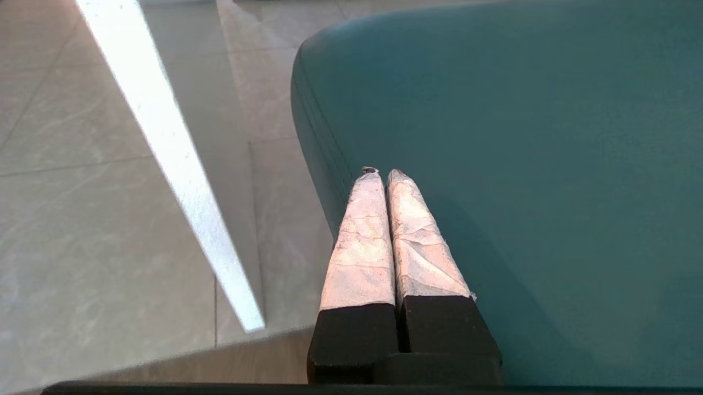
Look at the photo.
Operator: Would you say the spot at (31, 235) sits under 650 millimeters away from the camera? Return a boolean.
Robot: False
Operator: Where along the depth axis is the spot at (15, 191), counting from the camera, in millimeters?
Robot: The spot at (15, 191) sits about 952 millimeters away.
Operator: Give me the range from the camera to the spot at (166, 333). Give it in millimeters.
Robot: It's 723 millimeters away.
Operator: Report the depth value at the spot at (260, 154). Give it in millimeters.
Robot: 1105 millimeters.
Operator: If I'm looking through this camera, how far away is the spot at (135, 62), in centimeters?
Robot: Its depth is about 29.4 centimeters.
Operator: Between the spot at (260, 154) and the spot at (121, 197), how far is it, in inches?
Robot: About 15.6 inches apart.
